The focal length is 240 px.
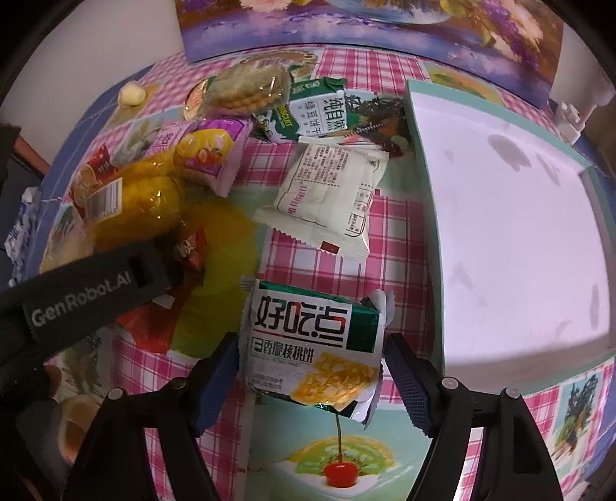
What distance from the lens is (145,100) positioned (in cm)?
22.0

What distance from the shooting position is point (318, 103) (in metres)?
0.126

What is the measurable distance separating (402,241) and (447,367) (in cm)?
7.9

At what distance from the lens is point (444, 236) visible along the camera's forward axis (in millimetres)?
129

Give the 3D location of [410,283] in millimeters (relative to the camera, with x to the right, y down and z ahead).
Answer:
(56, 7, 127)

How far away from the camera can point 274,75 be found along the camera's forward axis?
4.12 inches

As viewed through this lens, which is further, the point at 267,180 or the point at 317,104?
the point at 267,180

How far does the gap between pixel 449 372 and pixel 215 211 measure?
178 mm

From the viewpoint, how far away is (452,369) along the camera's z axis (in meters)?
0.109

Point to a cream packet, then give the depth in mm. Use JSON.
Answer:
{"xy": [327, 200], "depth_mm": 121}

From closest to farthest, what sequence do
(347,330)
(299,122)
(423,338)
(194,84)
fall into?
(347,330) < (423,338) < (299,122) < (194,84)

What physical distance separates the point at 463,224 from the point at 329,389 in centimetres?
12.8

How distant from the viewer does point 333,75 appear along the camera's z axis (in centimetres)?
18.1

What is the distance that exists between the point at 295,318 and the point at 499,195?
0.568 feet

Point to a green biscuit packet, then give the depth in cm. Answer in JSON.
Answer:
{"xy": [312, 112], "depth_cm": 13.4}

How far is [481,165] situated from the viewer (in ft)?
0.459

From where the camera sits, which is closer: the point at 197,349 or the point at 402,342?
the point at 402,342

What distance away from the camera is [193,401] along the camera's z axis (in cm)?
6.4

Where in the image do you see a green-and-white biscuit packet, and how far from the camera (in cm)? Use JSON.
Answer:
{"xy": [312, 347], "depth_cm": 9.7}

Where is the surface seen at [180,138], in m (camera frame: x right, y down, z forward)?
(-0.092, -0.093, 0.128)
